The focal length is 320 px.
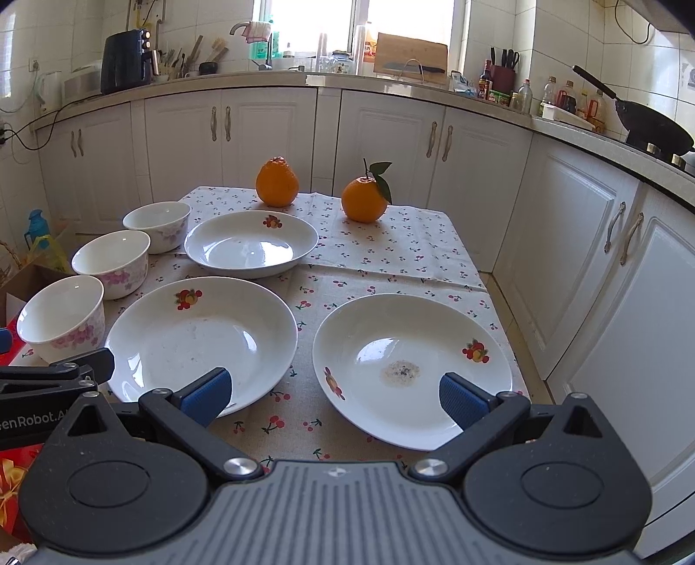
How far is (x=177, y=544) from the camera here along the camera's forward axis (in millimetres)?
33

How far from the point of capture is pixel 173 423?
0.070 metres

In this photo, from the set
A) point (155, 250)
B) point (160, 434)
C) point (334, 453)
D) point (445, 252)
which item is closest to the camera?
point (160, 434)

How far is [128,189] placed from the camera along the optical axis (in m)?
1.258

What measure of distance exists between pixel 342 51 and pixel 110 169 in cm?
125.8

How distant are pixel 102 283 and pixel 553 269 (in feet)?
3.741

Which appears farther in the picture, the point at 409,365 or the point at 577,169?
the point at 577,169

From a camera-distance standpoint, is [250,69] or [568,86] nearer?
[568,86]

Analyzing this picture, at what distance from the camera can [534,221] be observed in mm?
1019

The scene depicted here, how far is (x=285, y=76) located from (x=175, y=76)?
2.869 feet

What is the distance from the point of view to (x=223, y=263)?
0.414 m

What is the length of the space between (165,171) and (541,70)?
1.772m

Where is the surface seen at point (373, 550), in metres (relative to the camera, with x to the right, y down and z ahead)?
(0.005, 0.037, 0.036)

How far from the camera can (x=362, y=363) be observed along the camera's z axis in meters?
0.295

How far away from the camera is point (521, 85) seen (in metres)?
1.075

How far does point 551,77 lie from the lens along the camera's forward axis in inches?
37.76

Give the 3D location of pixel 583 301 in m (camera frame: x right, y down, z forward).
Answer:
(0.692, 0.011, 0.714)

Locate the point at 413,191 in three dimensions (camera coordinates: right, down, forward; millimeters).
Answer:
(302, -420, 1202)

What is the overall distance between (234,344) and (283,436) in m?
0.108

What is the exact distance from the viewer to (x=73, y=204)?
130.3 centimetres

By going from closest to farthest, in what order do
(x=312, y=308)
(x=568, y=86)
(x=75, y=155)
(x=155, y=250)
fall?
(x=312, y=308) < (x=155, y=250) < (x=568, y=86) < (x=75, y=155)

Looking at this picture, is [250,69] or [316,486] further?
[250,69]

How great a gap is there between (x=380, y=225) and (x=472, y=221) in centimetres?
85.2
